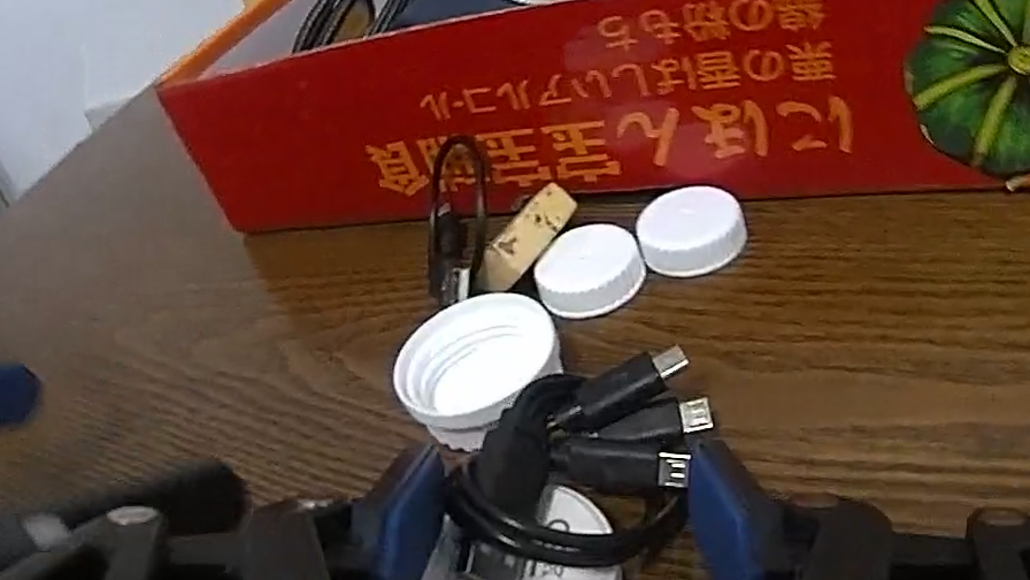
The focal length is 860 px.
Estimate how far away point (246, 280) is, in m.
0.30
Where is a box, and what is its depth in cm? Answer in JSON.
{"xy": [850, 75], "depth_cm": 20.7}
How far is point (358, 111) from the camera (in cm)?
26.5
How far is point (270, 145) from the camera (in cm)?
29.0
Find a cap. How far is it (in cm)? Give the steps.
Position in the image: (690, 231)
Edges: (639, 244), (742, 218)
Size in the image = √((742 - 639)² + (244 - 218)²) = 106 px
Real size ≈ 2.9 cm
Distance = focal length × real size / size in the image = 860 × 2.9 / 106 = 23.5 cm
